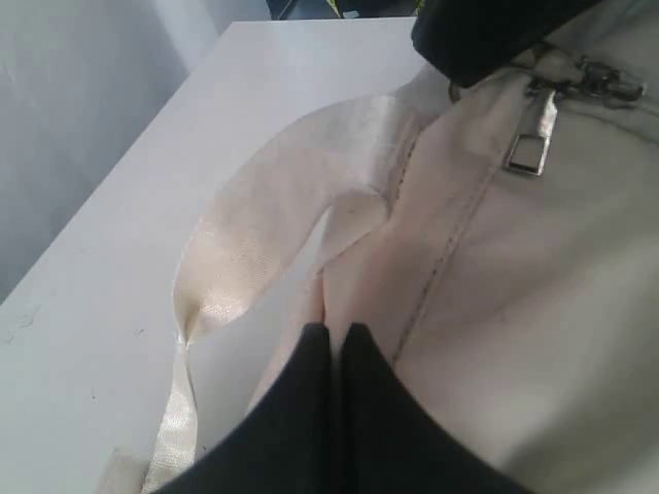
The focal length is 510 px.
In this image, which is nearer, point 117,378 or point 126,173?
point 117,378

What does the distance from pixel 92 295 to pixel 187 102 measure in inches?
9.79

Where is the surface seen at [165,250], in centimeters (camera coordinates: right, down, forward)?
(-12.7, 2.1, 39.7)

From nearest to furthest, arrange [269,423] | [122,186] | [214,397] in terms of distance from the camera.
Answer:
[269,423]
[214,397]
[122,186]

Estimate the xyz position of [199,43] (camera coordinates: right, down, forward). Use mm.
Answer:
(-161, -226, 639)

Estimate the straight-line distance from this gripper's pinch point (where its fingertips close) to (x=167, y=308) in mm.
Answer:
265

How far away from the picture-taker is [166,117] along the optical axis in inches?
21.03

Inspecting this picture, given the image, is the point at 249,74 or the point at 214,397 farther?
the point at 249,74

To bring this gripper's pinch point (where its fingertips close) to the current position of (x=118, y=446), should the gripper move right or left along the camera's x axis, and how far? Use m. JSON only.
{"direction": "left", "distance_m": 0.122}

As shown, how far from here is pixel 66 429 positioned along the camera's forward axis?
310mm

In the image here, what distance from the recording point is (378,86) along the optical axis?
1.601ft

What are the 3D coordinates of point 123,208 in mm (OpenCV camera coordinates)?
(-179, -14, 445)

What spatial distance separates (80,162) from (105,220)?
102 mm

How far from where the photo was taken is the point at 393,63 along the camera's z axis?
511 millimetres

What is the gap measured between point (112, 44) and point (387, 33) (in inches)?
11.35

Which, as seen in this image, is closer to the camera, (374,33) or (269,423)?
(269,423)

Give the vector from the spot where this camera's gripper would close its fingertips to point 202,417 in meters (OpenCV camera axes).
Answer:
(-0.076, 0.083, 0.183)

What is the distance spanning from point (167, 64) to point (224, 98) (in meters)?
0.12

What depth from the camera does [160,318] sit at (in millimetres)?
352

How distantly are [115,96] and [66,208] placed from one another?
13.1cm

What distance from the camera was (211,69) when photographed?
586 mm

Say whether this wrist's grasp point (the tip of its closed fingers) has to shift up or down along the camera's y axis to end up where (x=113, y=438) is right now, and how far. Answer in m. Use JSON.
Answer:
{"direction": "down", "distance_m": 0.094}

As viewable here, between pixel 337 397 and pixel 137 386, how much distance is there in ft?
0.85

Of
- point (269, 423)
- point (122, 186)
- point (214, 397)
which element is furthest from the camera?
point (122, 186)

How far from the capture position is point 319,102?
1.613 ft

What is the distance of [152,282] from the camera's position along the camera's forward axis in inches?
14.84

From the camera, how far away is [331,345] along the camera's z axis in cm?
10.2
